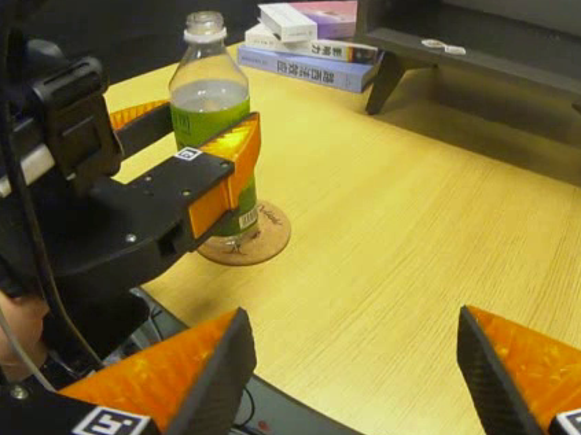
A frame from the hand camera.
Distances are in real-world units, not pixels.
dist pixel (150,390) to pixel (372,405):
0.201 m
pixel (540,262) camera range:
0.351 m
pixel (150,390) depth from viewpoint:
0.109 m
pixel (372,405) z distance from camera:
0.266 m
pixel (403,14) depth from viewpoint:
0.535 m
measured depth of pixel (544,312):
0.310 m
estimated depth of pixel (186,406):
0.102 m
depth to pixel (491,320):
0.133 m
